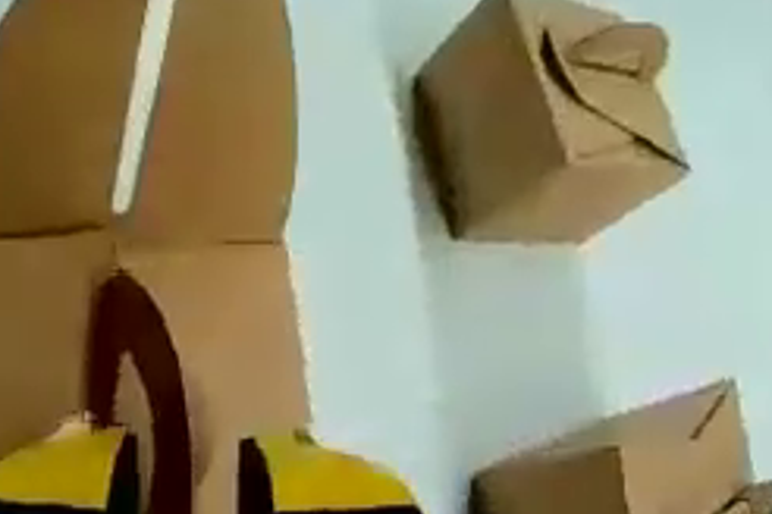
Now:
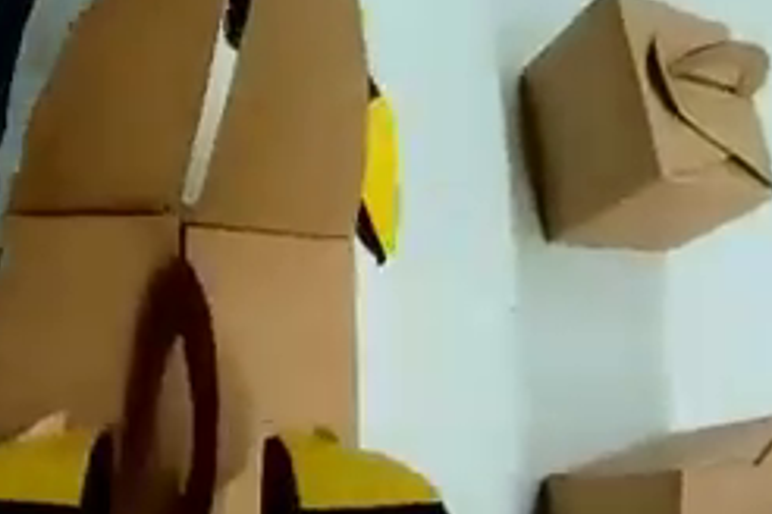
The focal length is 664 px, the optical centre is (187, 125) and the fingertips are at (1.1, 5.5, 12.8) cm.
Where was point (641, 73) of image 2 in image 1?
[537, 61]
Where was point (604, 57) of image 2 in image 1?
[498, 51]
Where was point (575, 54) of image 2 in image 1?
[469, 51]
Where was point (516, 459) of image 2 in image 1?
[445, 456]
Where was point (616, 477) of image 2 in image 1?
[552, 463]
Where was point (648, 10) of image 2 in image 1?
[539, 2]
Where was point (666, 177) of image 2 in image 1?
[571, 160]
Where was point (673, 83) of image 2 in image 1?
[570, 69]
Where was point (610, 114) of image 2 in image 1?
[508, 105]
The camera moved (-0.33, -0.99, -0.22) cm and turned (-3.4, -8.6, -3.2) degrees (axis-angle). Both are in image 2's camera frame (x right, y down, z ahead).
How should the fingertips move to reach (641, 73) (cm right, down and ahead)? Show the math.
Match in image 1: (537, 61)
Lens distortion: too large to triangulate
Estimated depth ≈ 22.4 cm
Right of the camera ≈ 18.6 cm
Down from the camera ≈ -2.1 cm
Offset = (right, down, depth) - fingertips = (18.6, -2.1, 22.4) - (1.1, 5.5, 12.8) = (17.5, -7.6, 9.6) cm
Is that point where the fingertips would close? no
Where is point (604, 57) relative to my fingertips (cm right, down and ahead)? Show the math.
Match in image 1: (498, 51)
Lens distortion: too large to triangulate
Estimated depth ≈ 24.9 cm
Right of the camera ≈ 18.3 cm
Down from the camera ≈ -3.0 cm
Offset = (right, down, depth) - fingertips = (18.3, -3.0, 24.9) - (1.1, 5.5, 12.8) = (17.2, -8.5, 12.1) cm
Is that point where the fingertips would close? no
